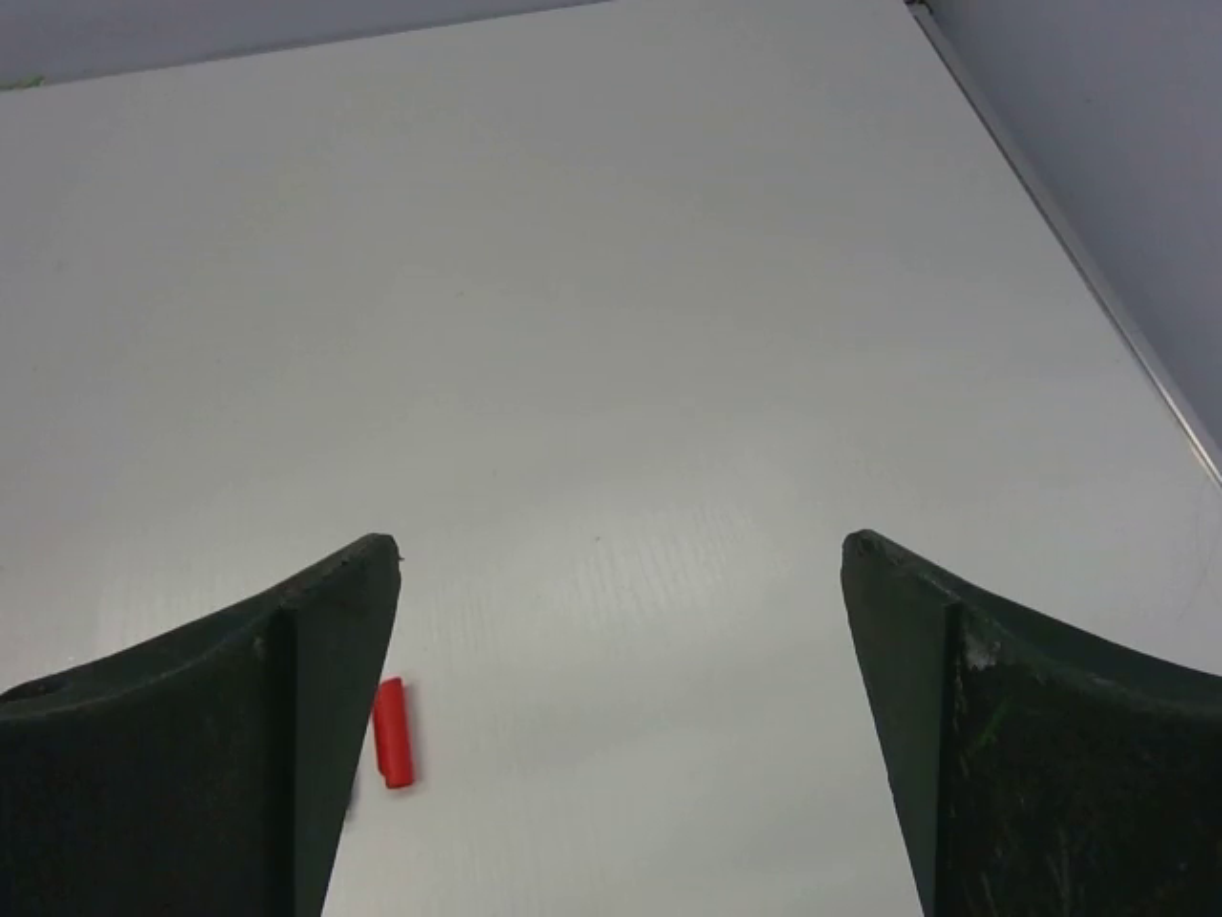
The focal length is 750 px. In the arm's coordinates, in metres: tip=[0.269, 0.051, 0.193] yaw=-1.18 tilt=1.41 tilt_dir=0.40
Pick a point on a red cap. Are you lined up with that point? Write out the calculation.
Red cap: at (392, 736)
Where the gripper would land if it went straight down: (636, 724)
Gap right in the picture: about -0.097 m
Gap up in the picture: about -0.007 m
Picture right, in the arm's axes = (cos(yaw), sin(yaw)) = (cos(-1.18), sin(-1.18)) = (0.381, -0.925)
Picture up, in the arm's axes = (-sin(yaw), cos(yaw)) = (0.925, 0.381)
Move = gap right * picture right + gap up * picture up = -0.097 * (0.381, -0.925) + (-0.007) * (0.925, 0.381) = (-0.043, 0.087) m
Target = tip + move = (0.269, 0.051) + (-0.043, 0.087) = (0.226, 0.138) m
Distance to move = sqrt((-0.043)^2 + 0.087^2) = 0.097 m
Lined up (within 0.02 m)? 0.097 >= 0.02, so no
